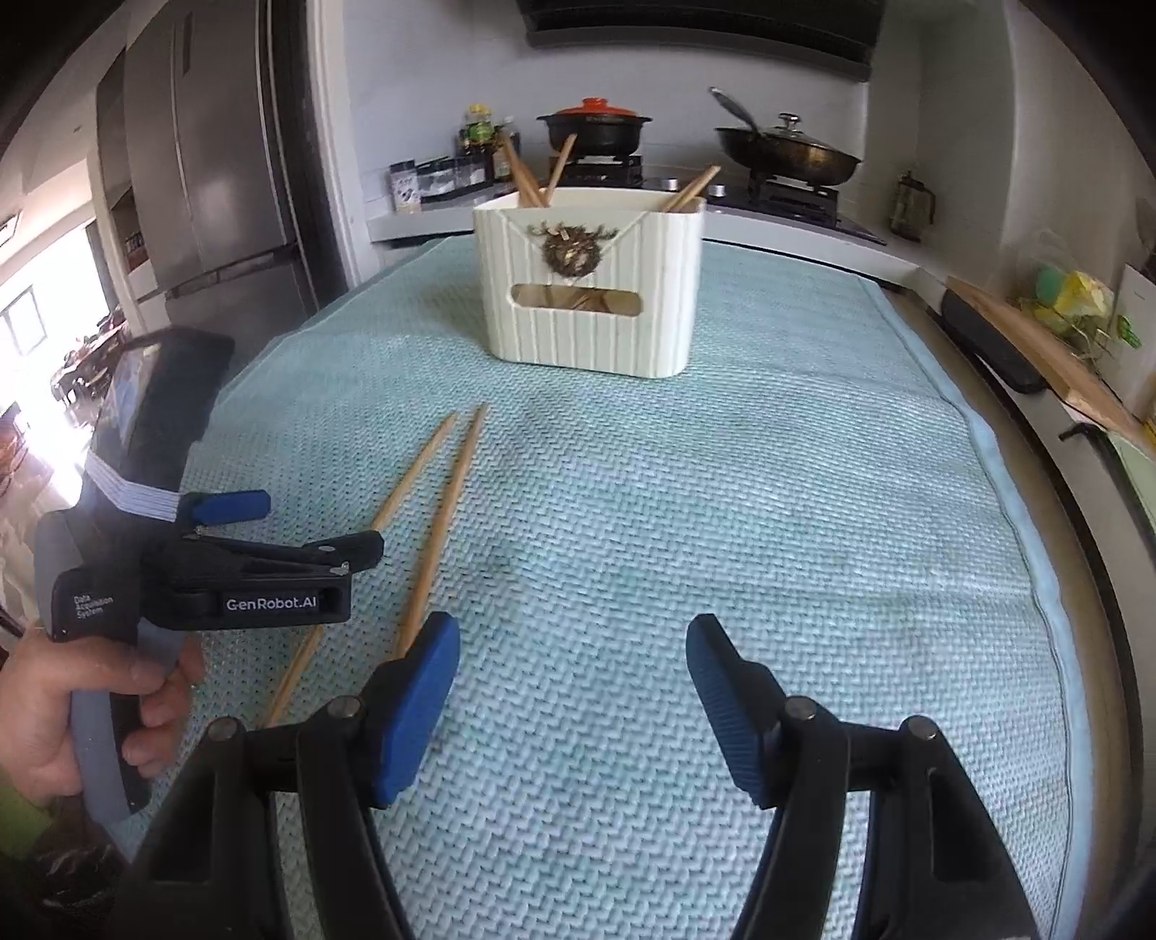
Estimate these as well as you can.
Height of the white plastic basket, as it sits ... 12 centimetres.
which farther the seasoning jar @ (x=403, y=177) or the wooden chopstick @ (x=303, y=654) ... The seasoning jar.
